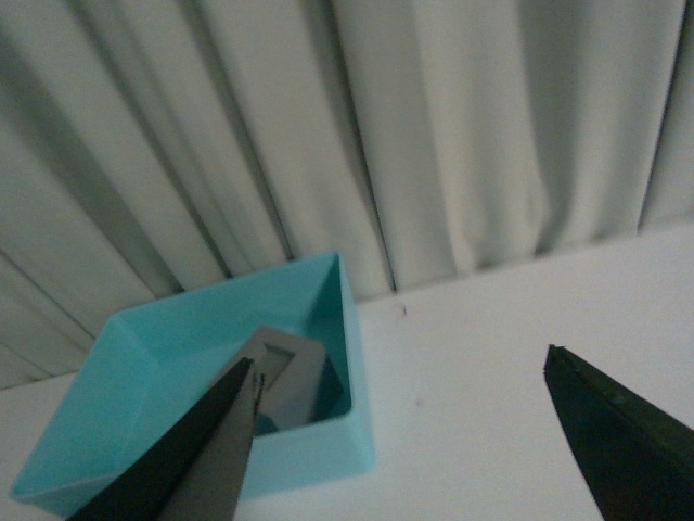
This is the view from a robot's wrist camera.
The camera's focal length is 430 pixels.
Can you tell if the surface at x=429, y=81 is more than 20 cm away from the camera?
yes
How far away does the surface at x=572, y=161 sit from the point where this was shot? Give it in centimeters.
47
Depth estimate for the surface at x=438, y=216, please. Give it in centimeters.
50
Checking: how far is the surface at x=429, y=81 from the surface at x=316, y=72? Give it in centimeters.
11
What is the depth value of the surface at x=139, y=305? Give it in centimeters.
57
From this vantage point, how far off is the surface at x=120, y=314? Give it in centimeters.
55
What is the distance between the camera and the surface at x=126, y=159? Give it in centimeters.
43
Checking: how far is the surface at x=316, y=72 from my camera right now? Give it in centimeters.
40
